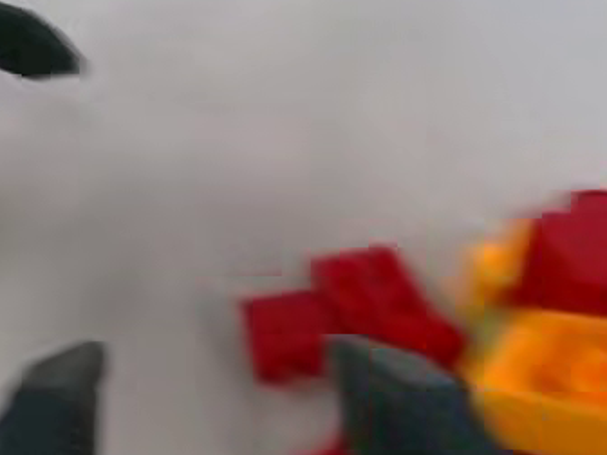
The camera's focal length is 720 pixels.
Input: Q: distance between point (434, 445) and point (20, 412) in inches?
Output: Around 1.7 inches
Input: Which of point (47, 69) and point (434, 445) is the camera farther from?
Output: Point (47, 69)
Input: Which has the larger depth value, point (74, 215) or point (548, 362)?
Output: Point (74, 215)
Input: How far apart are point (47, 69) and point (74, 215) in real space, point to point in inches?
Output: Around 2.7 inches
